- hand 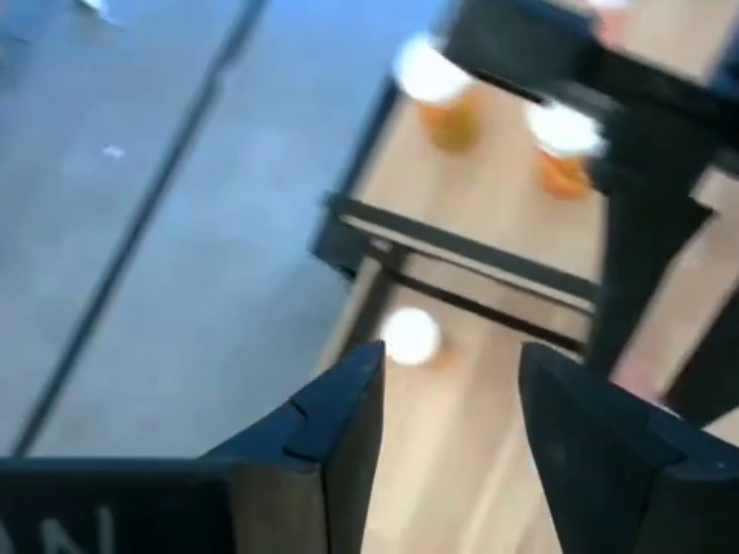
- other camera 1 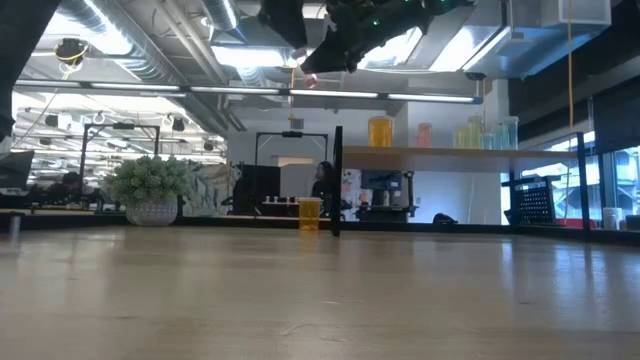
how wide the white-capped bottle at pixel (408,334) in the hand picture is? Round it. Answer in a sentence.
To fit around the white-capped bottle at pixel (408,334) in the hand picture, the fingers should spread 0.05 m.
